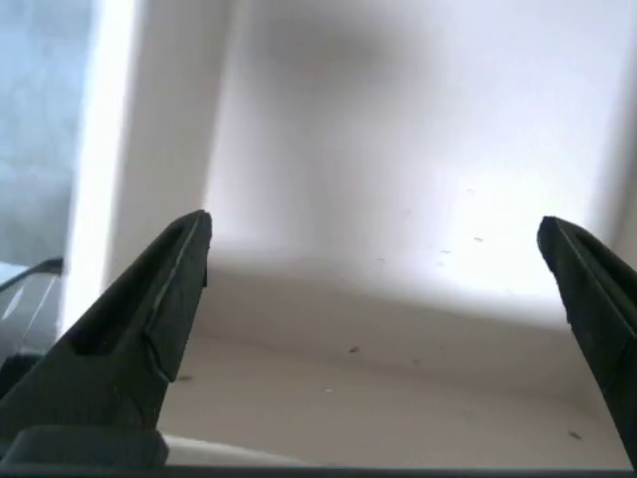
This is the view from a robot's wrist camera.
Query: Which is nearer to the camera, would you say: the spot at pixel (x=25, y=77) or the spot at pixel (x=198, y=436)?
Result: The spot at pixel (x=198, y=436), I think.
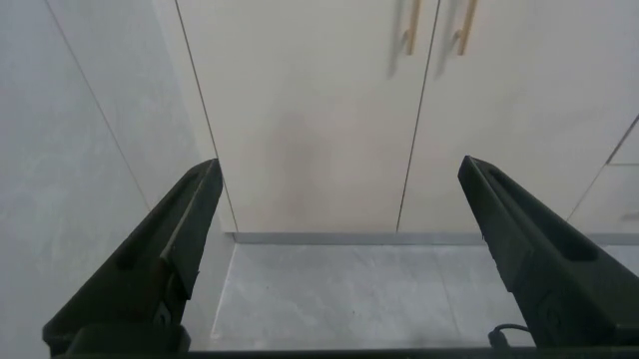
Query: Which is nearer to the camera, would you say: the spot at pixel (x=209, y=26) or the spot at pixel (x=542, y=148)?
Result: The spot at pixel (x=209, y=26), I think.
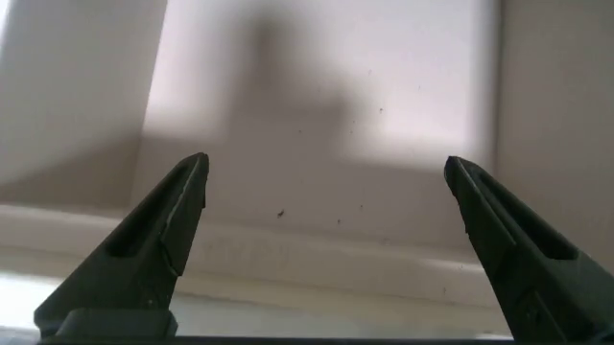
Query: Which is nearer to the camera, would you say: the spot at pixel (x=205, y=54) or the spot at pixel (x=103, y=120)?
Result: The spot at pixel (x=103, y=120), I think.
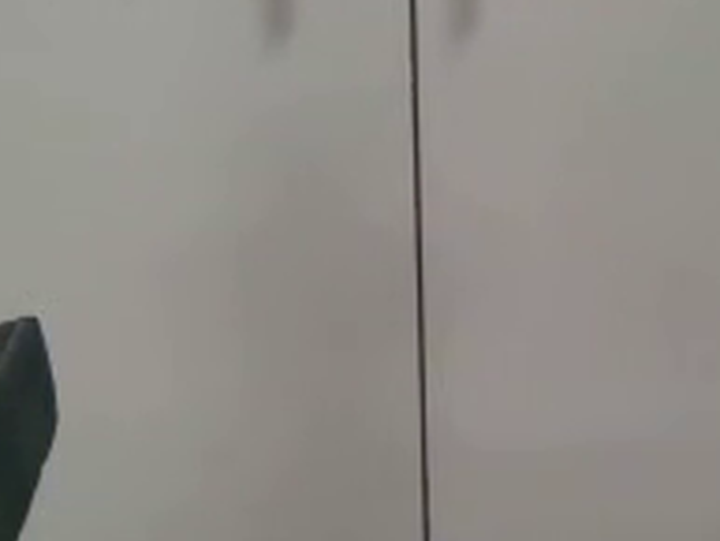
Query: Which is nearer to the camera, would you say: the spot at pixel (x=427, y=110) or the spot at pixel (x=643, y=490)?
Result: The spot at pixel (x=427, y=110), I think.
